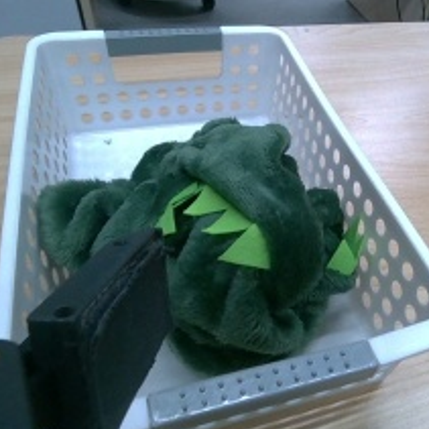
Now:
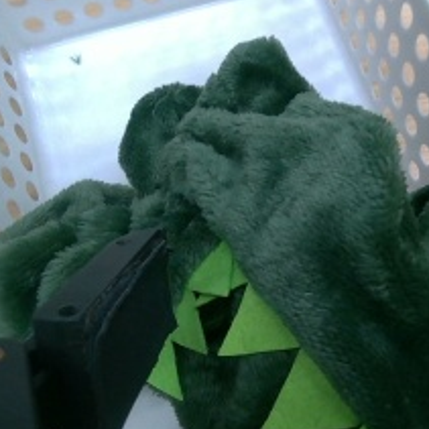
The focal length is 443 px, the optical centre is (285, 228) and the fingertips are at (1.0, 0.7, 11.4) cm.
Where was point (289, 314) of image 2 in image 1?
[224, 180]
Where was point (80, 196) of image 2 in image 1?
[105, 181]
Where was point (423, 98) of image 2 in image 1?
[322, 158]
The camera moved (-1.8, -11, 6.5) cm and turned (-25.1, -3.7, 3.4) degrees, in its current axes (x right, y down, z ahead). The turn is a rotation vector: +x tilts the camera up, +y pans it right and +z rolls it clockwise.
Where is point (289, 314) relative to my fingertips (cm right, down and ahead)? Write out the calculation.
Same point in image 1: (224, 180)
Lens distortion: small
With the camera's turn undone = (224, 180) rotated by (25.1, 3.7, -3.4) degrees = (236, -36)
Disparity in y = -36 - 314 = -350 px
Pixels from centre = -36 - 228 = -264 px
Depth = (focal length × move down - pixels from centre × move ahead) / disparity = (443 × (-11) - (-264) × 6.5) / (-350) = (-4873 - (-1716)) / (-350) = -3157 / (-350) = 9.0 cm
Right of the camera = (x - centre x) × depth / focal length = (289 - 285) × 9.0 / 443 = 0.1 cm
Down from the camera = (y - centre y) × depth / focal length = (314 - 228) × 9.0 / 443 = 1.7 cm
From the fingertips = (right, down, depth) - fingertips = (0.1, 1.7, 9.0) - (1.0, 0.7, 11.4) = (-0.9, 1.0, -2.4) cm
Between the fingers? maybe
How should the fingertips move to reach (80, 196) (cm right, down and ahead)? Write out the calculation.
Same point in image 1: (105, 181)
Lens distortion: small
With the camera's turn undone = (105, 181) rotated by (25.1, 3.7, -3.4) degrees = (104, -23)
Disparity in y = -23 - 196 = -219 px
Pixels from centre = -23 - 228 = -251 px
Depth = (focal length × move down - pixels from centre × move ahead) / disparity = (443 × (-11) - (-251) × 6.5) / (-219) = (-4873 - (-1631.5)) / (-219) = -3241.5 / (-219) = 14.8 cm
Right of the camera = (x - centre x) × depth / focal length = (80 - 285) × 14.8 / 443 = -6.8 cm
Down from the camera = (y - centre y) × depth / focal length = (196 - 228) × 14.8 / 443 = -1.1 cm
From the fingertips = (right, down, depth) - fingertips = (-6.8, -1.1, 14.8) - (1.0, 0.7, 11.4) = (-7.8, -1.8, 3.4) cm
Between the fingers? no
